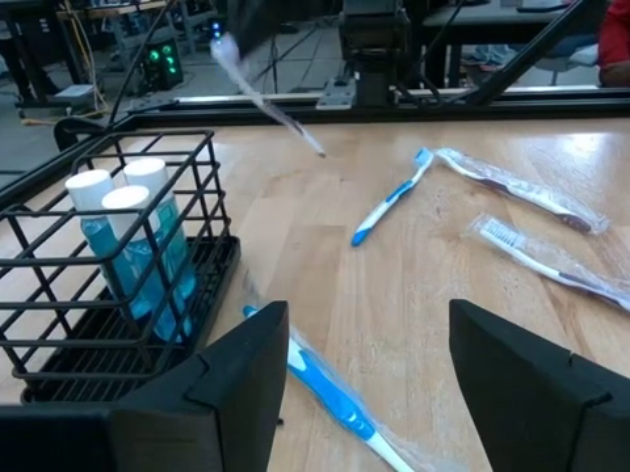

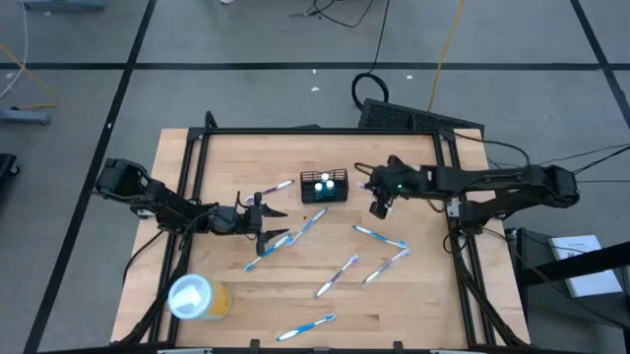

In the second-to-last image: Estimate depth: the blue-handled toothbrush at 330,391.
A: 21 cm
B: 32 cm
A
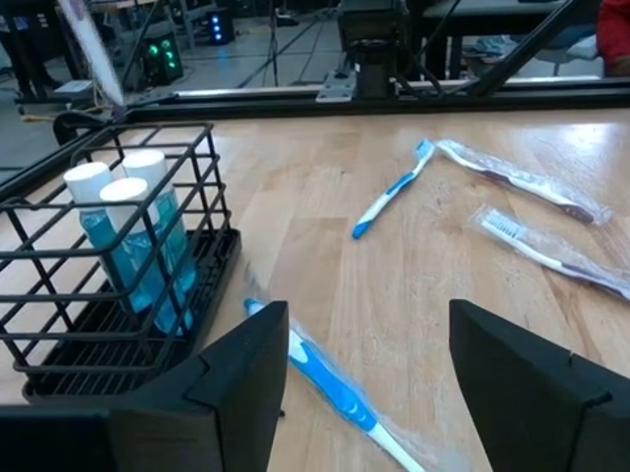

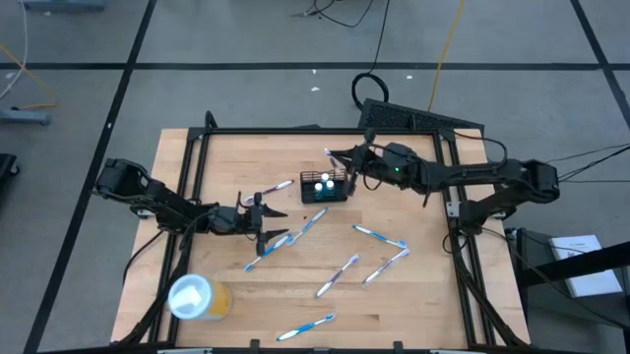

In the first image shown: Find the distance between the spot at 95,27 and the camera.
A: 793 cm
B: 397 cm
B
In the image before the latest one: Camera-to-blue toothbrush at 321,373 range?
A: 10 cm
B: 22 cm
B
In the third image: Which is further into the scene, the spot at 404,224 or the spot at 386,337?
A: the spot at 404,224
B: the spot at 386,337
A
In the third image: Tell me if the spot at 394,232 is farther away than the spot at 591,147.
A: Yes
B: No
B
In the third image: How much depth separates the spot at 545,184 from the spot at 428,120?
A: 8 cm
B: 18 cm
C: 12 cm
B
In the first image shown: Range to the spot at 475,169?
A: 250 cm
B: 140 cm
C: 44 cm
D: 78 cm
C
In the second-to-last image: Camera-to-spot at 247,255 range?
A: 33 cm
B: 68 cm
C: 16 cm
A
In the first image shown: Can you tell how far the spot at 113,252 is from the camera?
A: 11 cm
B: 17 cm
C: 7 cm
B
